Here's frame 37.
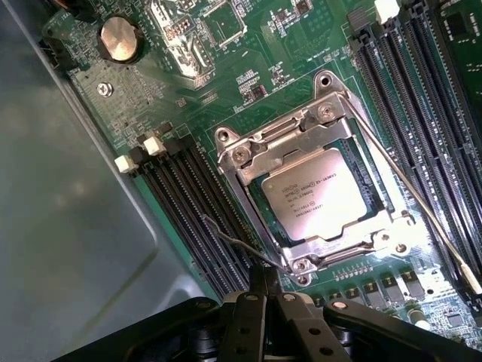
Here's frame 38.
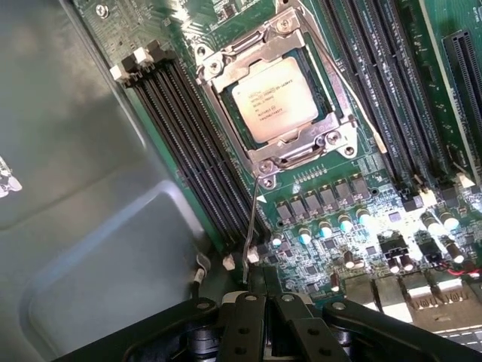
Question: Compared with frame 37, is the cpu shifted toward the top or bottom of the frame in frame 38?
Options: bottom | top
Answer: top

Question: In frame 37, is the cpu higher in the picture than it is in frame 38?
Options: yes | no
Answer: no

